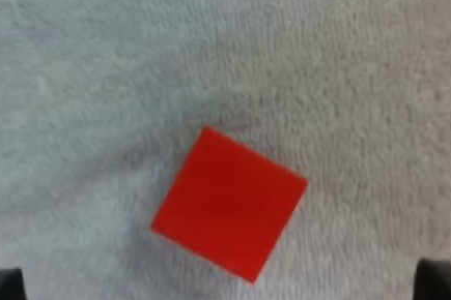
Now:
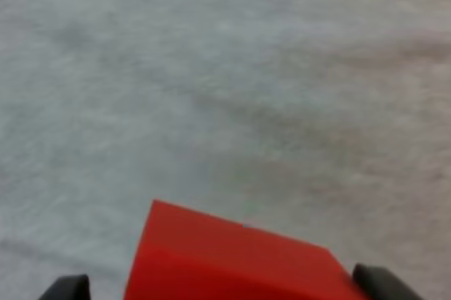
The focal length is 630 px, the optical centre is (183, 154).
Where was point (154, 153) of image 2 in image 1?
out of view
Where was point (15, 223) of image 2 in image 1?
out of view
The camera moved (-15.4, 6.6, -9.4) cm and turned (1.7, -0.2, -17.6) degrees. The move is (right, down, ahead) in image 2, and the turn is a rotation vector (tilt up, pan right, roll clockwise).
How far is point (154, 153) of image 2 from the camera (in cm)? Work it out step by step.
Same point in image 1: out of view, so can't triangulate
Depth by eye ~ 34.3 cm
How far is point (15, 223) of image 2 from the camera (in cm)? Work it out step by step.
Same point in image 1: out of view, so can't triangulate
Depth by eye ~ 34.5 cm
